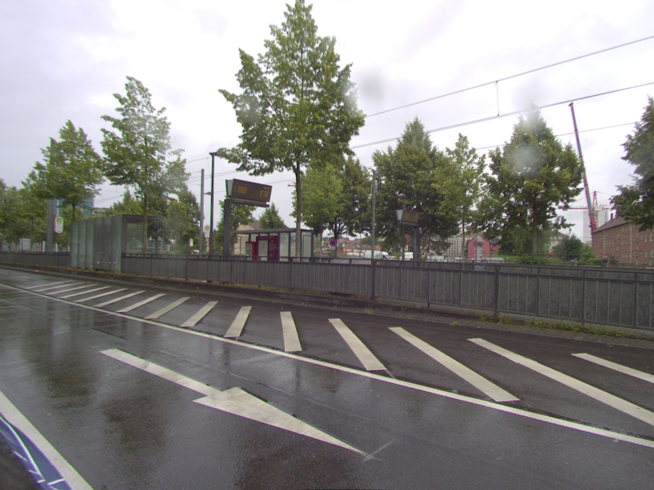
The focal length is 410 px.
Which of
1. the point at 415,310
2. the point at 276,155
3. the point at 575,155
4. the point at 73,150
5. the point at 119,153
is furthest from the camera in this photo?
the point at 575,155

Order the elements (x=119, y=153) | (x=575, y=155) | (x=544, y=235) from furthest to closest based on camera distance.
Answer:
1. (x=544, y=235)
2. (x=575, y=155)
3. (x=119, y=153)

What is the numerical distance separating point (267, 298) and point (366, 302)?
3540mm

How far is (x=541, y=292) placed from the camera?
6.89 m

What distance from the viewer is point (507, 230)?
30.6m

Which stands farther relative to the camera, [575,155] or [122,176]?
[575,155]

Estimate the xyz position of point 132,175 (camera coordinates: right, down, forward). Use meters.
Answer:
(-8.05, -2.82, 17.34)

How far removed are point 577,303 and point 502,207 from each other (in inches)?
954

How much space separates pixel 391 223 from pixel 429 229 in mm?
3379

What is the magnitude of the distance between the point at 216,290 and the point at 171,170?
25.5 ft

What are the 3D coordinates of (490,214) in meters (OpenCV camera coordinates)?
(12.45, -2.25, 30.42)

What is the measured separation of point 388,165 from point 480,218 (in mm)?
8720

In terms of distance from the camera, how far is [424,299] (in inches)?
334

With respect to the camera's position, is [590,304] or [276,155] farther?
[276,155]

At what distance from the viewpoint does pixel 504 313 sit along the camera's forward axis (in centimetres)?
734

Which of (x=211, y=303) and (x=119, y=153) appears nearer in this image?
(x=211, y=303)

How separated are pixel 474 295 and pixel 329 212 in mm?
19663

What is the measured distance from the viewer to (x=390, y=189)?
33359mm

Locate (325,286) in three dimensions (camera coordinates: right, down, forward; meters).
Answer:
(-0.02, 1.02, 10.38)

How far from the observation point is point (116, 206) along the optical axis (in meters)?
74.3

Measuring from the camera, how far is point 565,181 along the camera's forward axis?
25885 millimetres

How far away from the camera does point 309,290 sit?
1077 centimetres

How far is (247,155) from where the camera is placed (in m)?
12.8
